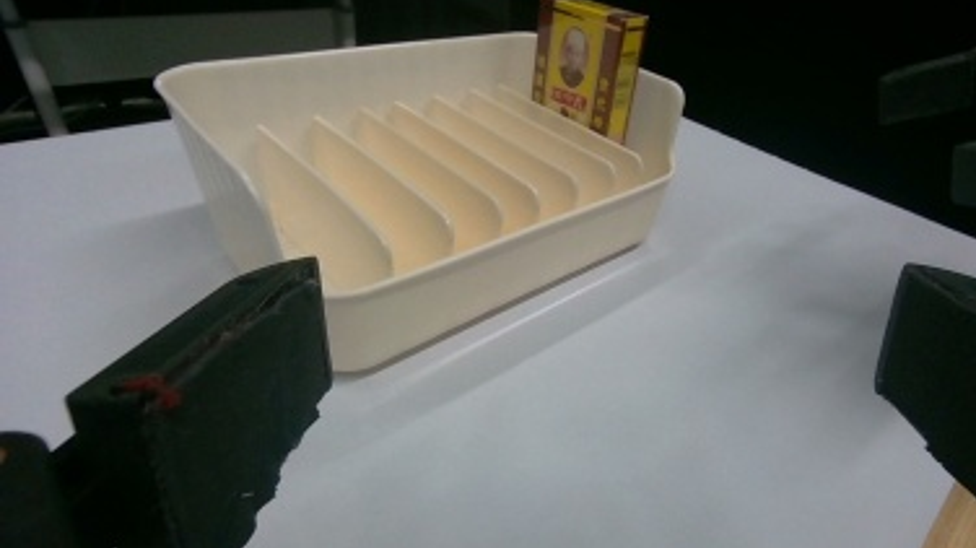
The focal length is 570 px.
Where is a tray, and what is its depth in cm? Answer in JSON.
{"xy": [411, 149], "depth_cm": 28.2}
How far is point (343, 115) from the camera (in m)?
0.308
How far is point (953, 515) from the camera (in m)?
0.214
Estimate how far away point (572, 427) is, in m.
0.229
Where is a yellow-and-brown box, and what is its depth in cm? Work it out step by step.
Location: (590, 32)
Edge pixels: (573, 119), (596, 2)
Span in pixels = sqrt((596 - 573)^2 + (119 - 2)^2) = 119 px
Real span: about 6.5 cm
Distance = focal length * real span / span in pixels = 570 * 6.5 / 119 = 31.1 cm
